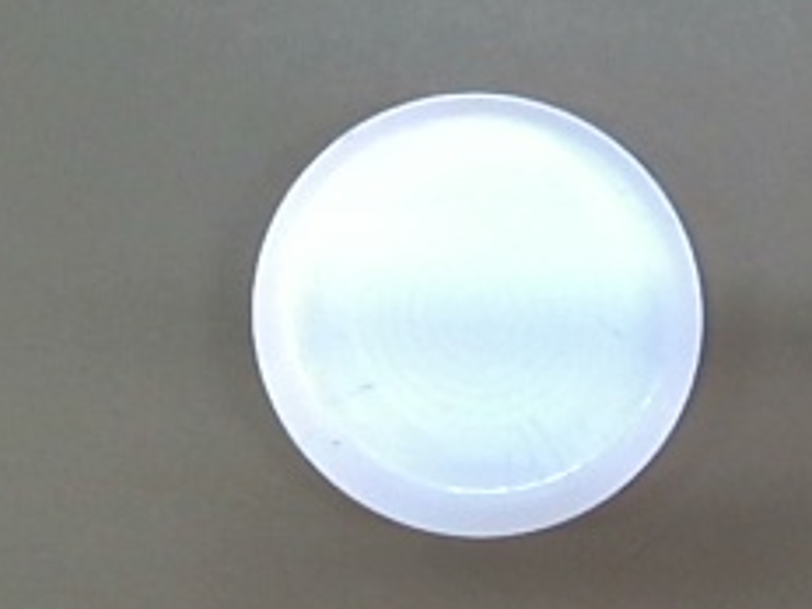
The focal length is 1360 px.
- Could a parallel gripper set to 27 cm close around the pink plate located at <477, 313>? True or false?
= True
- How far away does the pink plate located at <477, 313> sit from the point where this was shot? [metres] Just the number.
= 0.571
